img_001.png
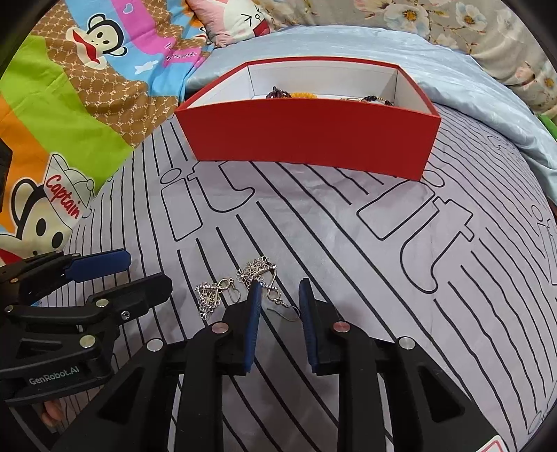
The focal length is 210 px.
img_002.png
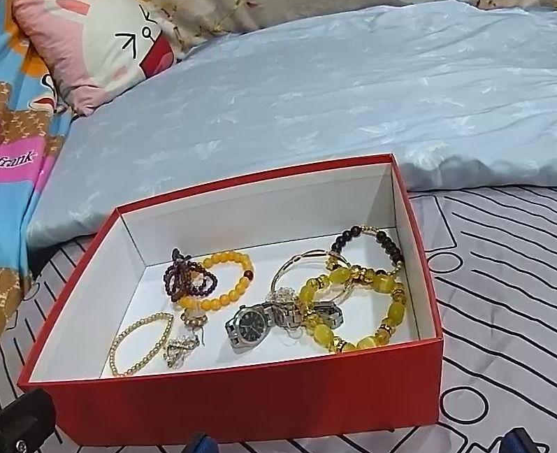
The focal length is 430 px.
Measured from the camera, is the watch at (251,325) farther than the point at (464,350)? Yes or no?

Yes

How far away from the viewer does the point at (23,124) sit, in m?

Around 0.665 m

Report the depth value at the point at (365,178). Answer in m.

Around 0.322 m

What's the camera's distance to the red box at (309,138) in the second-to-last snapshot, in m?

Around 0.160 m

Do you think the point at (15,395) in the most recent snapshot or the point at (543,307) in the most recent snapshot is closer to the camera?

The point at (543,307) in the most recent snapshot

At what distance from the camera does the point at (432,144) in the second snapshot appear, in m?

Around 0.368 m

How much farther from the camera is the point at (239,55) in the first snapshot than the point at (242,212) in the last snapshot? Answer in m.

0.059 m

